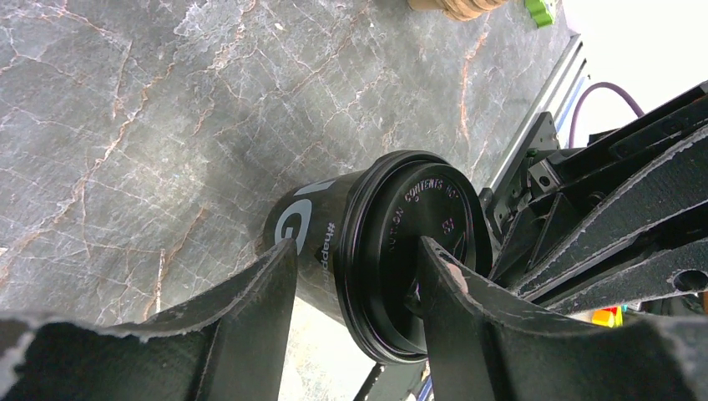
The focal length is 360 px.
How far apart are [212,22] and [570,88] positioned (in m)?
0.544

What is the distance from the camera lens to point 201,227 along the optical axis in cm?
18.4

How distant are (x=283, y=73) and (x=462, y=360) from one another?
0.613 feet

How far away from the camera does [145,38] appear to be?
0.165m

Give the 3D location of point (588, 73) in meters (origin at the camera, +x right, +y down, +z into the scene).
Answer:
(0.386, -0.215, 0.603)

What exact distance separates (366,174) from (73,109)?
125 mm

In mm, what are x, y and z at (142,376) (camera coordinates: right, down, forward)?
(-29, 24, 48)

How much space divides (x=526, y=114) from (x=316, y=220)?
390 mm

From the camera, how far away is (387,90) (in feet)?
0.902

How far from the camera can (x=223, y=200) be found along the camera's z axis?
19.2 cm

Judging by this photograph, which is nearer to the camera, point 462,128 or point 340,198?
point 340,198

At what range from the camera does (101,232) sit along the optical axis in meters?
0.156

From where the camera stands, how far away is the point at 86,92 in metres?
0.151

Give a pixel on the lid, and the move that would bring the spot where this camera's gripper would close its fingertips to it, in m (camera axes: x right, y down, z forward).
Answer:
[412,205], offset (0.023, -0.017, -0.009)

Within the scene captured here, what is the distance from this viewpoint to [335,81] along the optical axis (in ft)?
0.791

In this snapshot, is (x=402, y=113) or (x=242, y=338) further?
(x=402, y=113)

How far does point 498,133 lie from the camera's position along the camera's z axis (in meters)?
0.395

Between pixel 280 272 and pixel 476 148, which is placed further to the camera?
pixel 476 148
